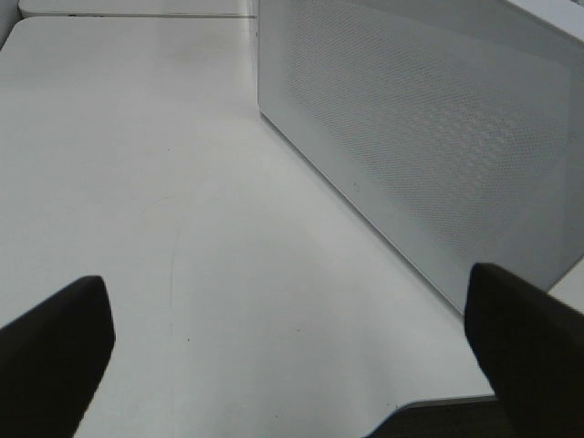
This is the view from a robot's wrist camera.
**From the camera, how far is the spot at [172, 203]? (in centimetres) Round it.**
45 centimetres

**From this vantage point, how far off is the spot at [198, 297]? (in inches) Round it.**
15 inches

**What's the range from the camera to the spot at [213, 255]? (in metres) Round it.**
0.41 metres

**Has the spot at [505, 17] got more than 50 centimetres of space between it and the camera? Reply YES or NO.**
NO

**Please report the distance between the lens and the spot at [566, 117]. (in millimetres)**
233 millimetres

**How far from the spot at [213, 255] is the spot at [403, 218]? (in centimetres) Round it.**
17 centimetres

